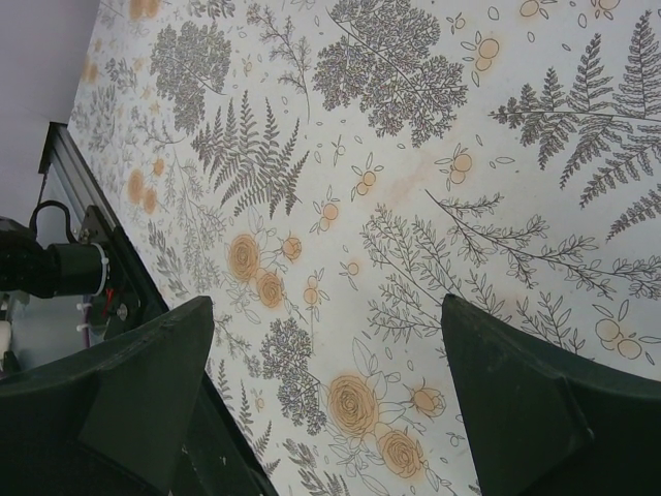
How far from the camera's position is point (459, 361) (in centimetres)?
12.8

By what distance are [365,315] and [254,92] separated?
20.5 centimetres

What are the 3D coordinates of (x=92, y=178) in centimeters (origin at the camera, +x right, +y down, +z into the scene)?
(-32.7, -10.2, 55.1)

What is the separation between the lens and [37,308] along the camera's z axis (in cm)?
69.8

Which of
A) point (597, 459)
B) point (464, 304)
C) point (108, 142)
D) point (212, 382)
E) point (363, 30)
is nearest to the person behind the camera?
point (597, 459)

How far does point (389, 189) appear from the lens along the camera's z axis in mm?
248

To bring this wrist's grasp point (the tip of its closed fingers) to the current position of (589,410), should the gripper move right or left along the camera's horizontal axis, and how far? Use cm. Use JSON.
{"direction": "right", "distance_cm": 4.2}

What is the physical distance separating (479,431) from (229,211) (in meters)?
0.284

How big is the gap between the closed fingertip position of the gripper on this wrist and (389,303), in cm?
10.5

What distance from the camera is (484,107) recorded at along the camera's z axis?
212 mm

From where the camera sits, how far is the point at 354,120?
0.266 meters

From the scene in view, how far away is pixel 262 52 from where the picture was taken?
327 millimetres

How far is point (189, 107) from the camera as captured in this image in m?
0.396

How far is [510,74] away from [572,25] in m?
0.032

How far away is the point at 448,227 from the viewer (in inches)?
8.80

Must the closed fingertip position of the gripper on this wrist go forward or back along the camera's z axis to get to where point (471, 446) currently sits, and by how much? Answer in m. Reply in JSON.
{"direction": "back", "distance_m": 0.032}

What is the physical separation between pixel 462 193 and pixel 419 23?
106mm

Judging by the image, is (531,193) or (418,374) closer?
(531,193)

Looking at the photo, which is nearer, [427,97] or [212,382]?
[427,97]

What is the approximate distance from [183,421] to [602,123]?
0.204 metres

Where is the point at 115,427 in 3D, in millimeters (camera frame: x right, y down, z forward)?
(-44, 35, 81)

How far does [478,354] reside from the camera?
0.110 metres

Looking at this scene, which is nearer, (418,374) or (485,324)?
(485,324)

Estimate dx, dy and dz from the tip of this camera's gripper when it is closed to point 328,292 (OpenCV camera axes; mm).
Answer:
(0, 8, 128)

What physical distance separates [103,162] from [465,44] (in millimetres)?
480

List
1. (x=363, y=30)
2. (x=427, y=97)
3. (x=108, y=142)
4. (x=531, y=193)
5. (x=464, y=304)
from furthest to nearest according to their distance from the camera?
(x=108, y=142) → (x=363, y=30) → (x=427, y=97) → (x=531, y=193) → (x=464, y=304)

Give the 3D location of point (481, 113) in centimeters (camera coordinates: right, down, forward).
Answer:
(7.9, -7.3, 21.3)
